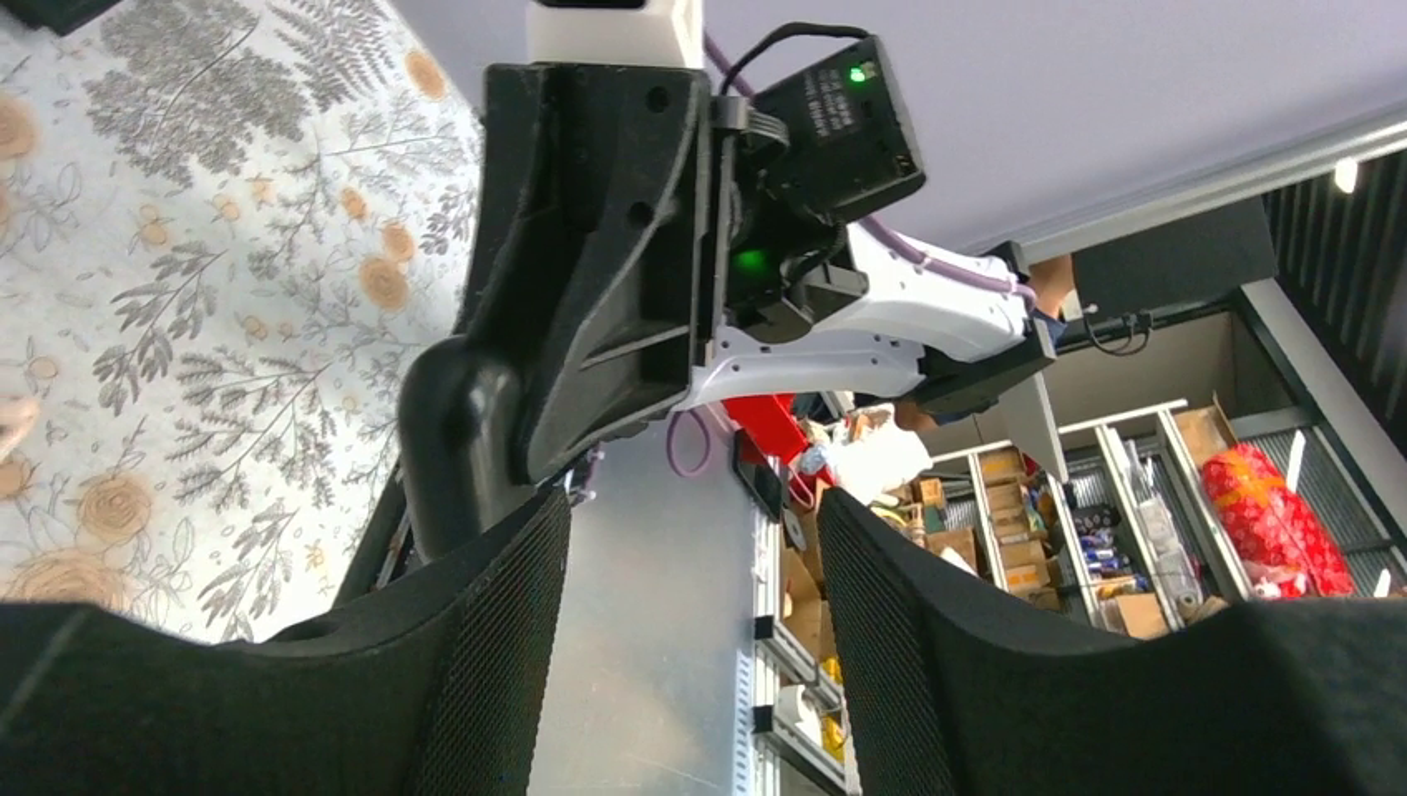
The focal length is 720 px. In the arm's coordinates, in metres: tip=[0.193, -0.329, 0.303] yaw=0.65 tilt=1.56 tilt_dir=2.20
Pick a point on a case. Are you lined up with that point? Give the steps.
Case: pixel (462, 436)
Where the gripper would land if lowered straight down: (1, 693)
Gap right in the picture ~ -0.024 m (as if seen from straight overhead; perspective puts the point's pixel right of the landing spot)
Gap up in the picture ~ 0.015 m
Picture right, in the arm's axes = (cos(yaw), sin(yaw)) = (cos(0.65), sin(0.65)) = (0.796, 0.605)
Picture up, in the arm's axes = (-sin(yaw), cos(yaw)) = (-0.605, 0.796)
Move = gap right * picture right + gap up * picture up = -0.024 * (0.796, 0.605) + 0.015 * (-0.605, 0.796) = (-0.028, -0.003) m
New position = tip + move = (0.193, -0.329) + (-0.028, -0.003) = (0.165, -0.332) m
Distance to move = sqrt((-0.028)**2 + (-0.003)**2) = 0.028 m
Lined up (within 0.02 m)? 0.028 >= 0.02, so no
